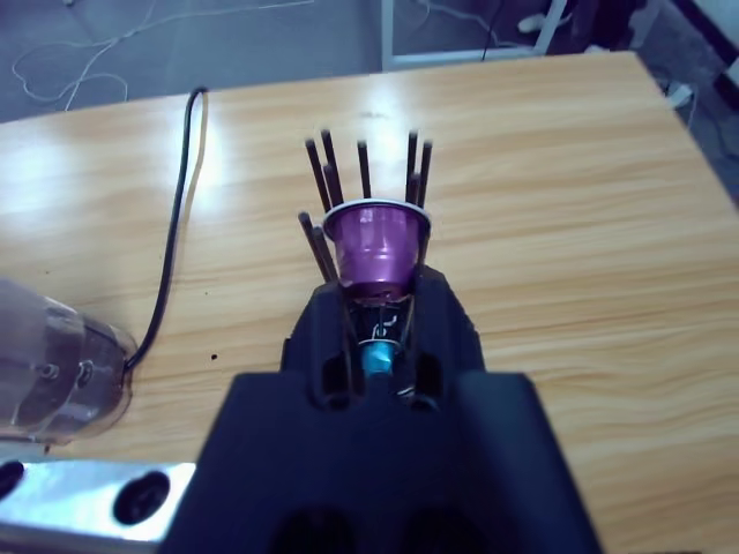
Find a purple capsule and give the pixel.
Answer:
[375, 247]

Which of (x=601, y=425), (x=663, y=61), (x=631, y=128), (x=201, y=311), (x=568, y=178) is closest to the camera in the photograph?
(x=601, y=425)

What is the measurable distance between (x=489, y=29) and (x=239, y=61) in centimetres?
122.2

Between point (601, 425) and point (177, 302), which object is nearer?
point (601, 425)

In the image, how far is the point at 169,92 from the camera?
153.8 cm

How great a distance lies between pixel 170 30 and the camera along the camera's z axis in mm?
1732

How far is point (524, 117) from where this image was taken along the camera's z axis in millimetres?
417

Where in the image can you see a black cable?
(172, 231)

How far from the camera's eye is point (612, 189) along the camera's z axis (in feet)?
1.221

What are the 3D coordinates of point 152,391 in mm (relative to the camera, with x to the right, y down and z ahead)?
(-193, 84, 292)

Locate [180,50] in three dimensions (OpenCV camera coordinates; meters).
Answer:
(-0.975, -1.198, 1.660)

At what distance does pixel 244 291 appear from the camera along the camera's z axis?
1.079ft

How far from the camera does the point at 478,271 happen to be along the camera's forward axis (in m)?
0.334

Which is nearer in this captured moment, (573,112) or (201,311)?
(201,311)

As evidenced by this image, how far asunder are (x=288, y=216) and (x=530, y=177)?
0.269 metres

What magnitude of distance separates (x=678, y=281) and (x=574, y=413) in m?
0.176

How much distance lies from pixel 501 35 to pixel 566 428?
1995mm

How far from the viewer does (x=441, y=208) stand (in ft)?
1.197

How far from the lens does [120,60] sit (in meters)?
1.645
